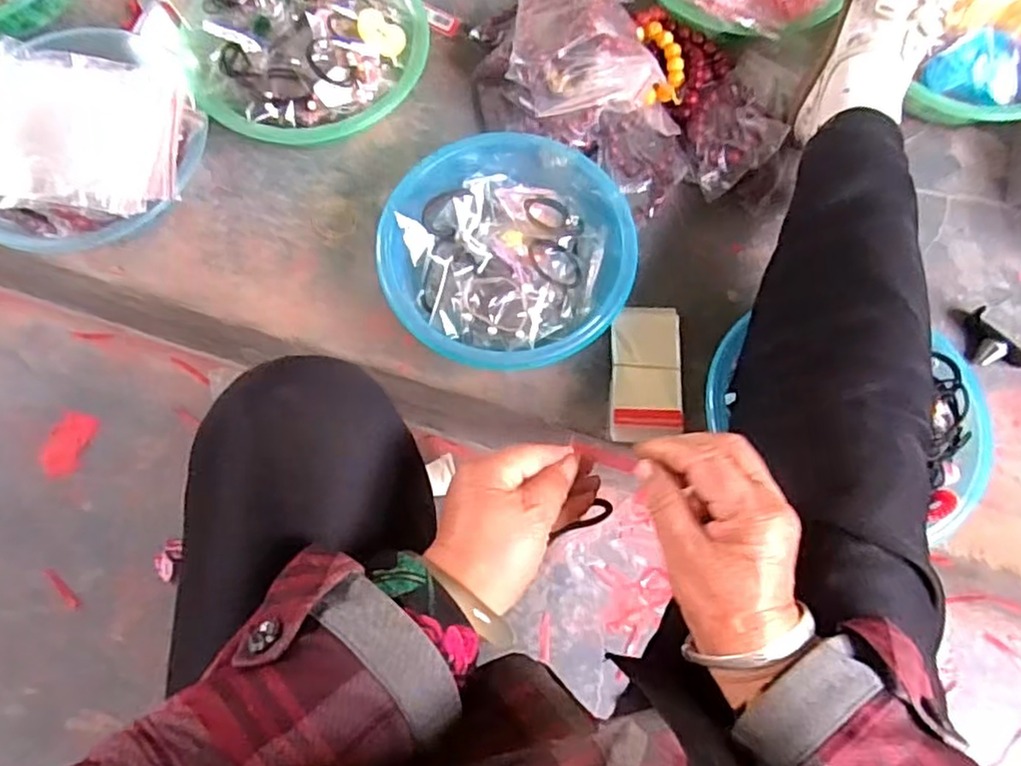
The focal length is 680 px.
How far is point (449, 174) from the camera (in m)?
0.592
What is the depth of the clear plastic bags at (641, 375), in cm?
63.1
